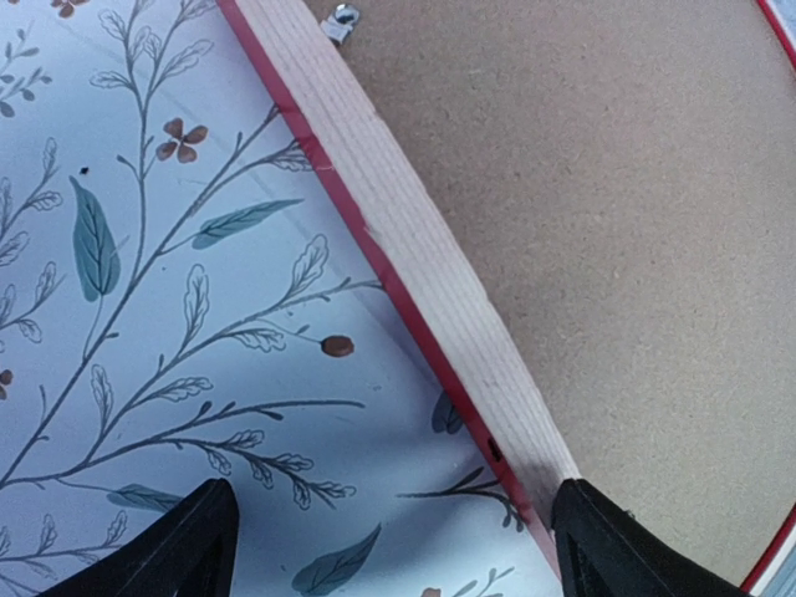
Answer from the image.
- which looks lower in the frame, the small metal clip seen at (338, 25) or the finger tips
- The finger tips are lower in the frame.
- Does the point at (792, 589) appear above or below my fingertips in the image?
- The point at (792, 589) appears below the fingertips in the image.
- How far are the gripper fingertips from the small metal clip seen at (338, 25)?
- Distance from the claw tips to the small metal clip seen at (338, 25) is estimated at 127 mm.
